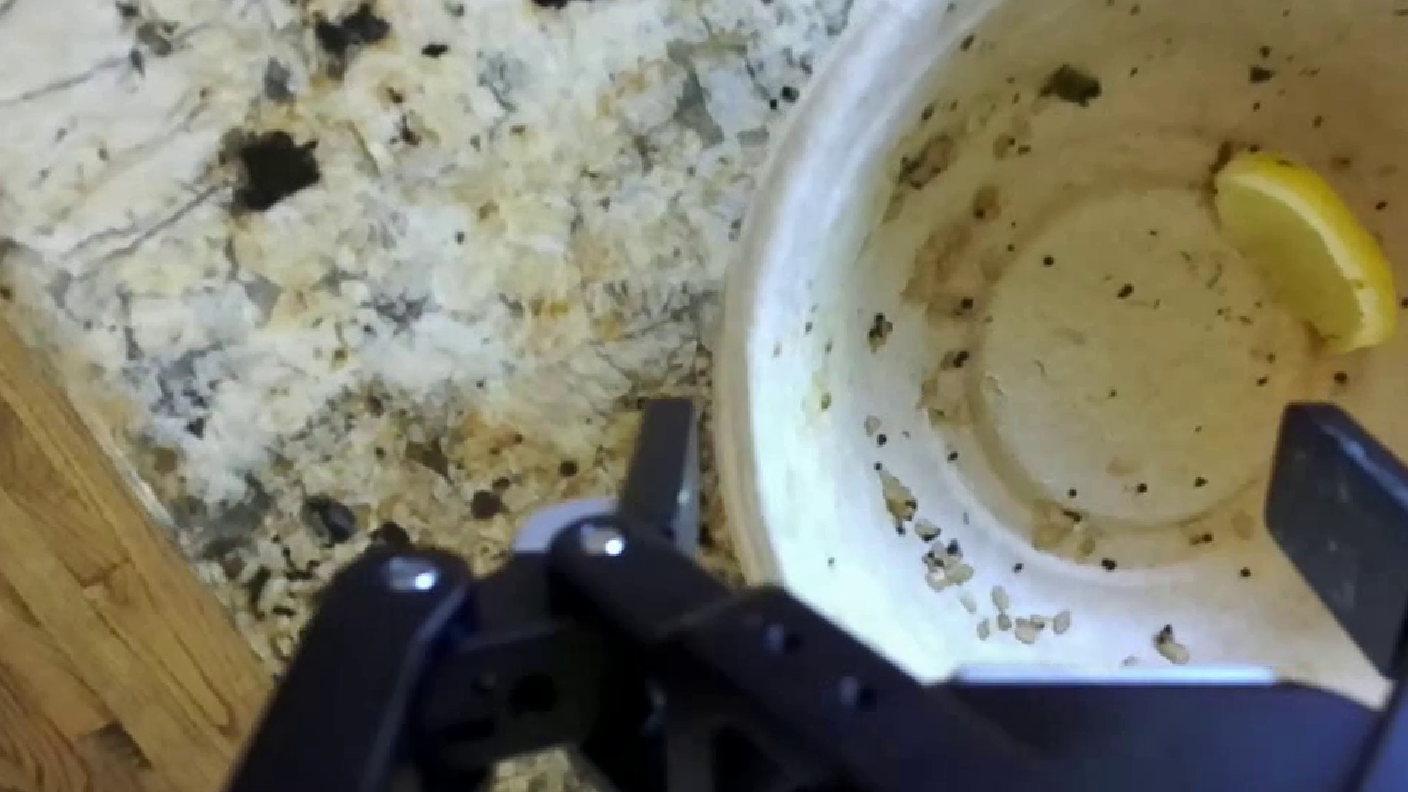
Does the lemon wedge at (1308, 250) measure less than 1 centimetre from side to side? Reply YES or NO. NO
What's the end-to-end length of the lemon wedge at (1308, 250), in cm? 6 centimetres
